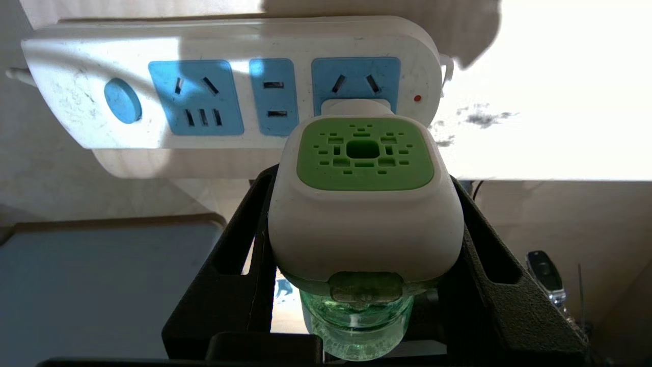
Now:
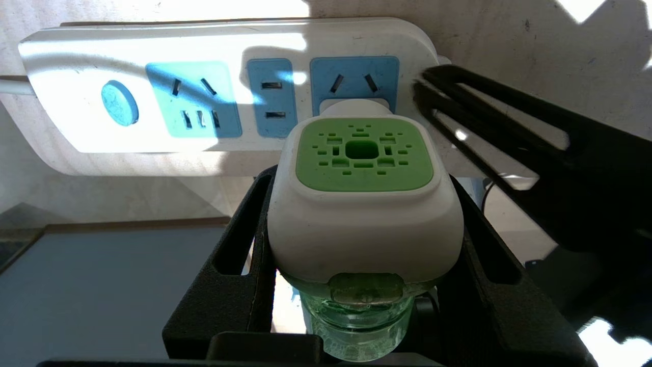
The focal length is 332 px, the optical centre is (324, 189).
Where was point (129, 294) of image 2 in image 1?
[113, 293]
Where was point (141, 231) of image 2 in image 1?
[122, 228]
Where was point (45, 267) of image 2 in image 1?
[17, 269]
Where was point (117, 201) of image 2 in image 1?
[97, 198]
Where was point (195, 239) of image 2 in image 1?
[181, 236]
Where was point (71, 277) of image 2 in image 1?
[47, 278]
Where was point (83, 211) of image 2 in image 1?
[59, 209]
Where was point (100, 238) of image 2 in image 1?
[78, 237]
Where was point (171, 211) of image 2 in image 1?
[155, 208]
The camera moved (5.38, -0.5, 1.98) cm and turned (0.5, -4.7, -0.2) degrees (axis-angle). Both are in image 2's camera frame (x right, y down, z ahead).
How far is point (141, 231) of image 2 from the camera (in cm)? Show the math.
In image 1: (122, 228)
Lens distortion: small
Corrected for the turn = (122, 228) rotated by (-0.5, 4.7, 0.2) degrees = (157, 229)
Disparity in x = 157 - 141 = 16 px
Pixels from centre = 157 - 324 = -167 px
Depth = (focal length * move right - pixels from centre * move ahead) / disparity = (332 * 5.38 - (-167) * 1.98) / 16 = (1786.16 - (-330.66)) / 16 = 2116.82 / 16 = 132.3 cm
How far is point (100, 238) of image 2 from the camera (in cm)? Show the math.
In image 1: (78, 237)
Lens distortion: small
Corrected for the turn = (78, 237) rotated by (-0.5, 4.7, 0.2) degrees = (117, 237)
Disparity in x = 117 - 100 = 17 px
Pixels from centre = 117 - 324 = -207 px
Depth = (focal length * move right - pixels from centre * move ahead) / disparity = (332 * 5.38 - (-207) * 1.98) / 17 = (1786.16 - (-409.86)) / 17 = 2196.02 / 17 = 129.2 cm
